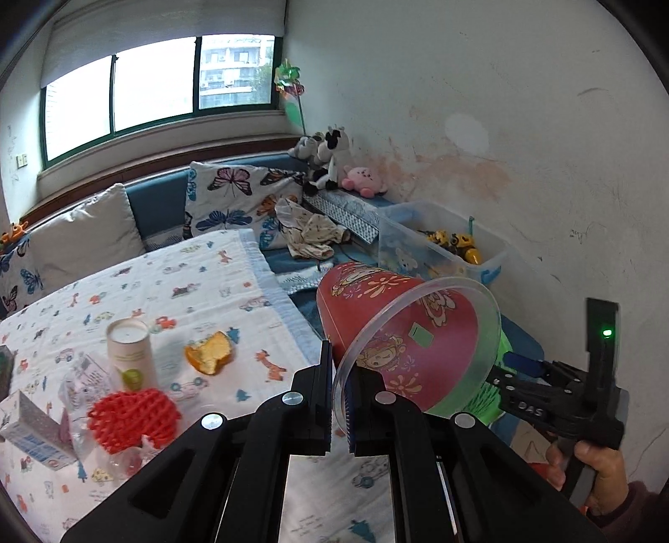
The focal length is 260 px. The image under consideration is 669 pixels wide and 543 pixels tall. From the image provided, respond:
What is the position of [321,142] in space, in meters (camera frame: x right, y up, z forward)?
(-0.068, 0.795, 1.286)

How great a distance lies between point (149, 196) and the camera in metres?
0.93

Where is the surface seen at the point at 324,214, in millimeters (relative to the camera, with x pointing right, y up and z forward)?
(-44, 351, 1259)

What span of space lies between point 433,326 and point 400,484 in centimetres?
10.0

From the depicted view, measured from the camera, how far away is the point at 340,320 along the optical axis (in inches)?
4.69

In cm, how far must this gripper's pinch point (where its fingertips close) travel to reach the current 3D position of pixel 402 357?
3.8

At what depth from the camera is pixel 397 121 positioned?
38.01 inches

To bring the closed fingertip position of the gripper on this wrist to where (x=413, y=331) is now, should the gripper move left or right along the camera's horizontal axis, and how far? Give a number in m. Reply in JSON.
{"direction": "right", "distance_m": 0.044}

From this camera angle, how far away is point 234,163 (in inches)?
45.38

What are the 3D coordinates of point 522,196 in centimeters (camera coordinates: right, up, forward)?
(63.1, 29.4, 65.0)

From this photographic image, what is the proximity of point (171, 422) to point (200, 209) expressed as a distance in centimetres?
108.1

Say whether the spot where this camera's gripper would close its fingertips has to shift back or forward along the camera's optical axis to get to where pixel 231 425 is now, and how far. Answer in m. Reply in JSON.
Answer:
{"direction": "back", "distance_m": 0.065}

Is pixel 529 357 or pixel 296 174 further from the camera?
pixel 296 174

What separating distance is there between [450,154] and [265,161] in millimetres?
914

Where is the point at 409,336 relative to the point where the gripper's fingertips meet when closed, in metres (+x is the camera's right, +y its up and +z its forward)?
(0.042, 0.006, 0.006)

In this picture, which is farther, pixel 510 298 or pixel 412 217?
pixel 412 217

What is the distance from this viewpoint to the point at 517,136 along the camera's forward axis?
57.5 centimetres

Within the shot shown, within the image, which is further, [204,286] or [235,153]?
[235,153]

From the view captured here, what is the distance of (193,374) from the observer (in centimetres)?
27.0

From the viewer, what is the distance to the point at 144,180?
963mm

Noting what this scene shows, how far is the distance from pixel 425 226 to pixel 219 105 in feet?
5.83

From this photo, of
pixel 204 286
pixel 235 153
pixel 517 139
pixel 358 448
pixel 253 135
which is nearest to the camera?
pixel 358 448

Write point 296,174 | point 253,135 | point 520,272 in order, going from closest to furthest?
point 520,272 → point 296,174 → point 253,135

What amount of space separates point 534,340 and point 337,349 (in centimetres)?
97.4

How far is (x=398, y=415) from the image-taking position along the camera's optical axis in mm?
67

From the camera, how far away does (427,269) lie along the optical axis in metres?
0.77

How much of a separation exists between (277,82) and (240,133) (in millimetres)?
611
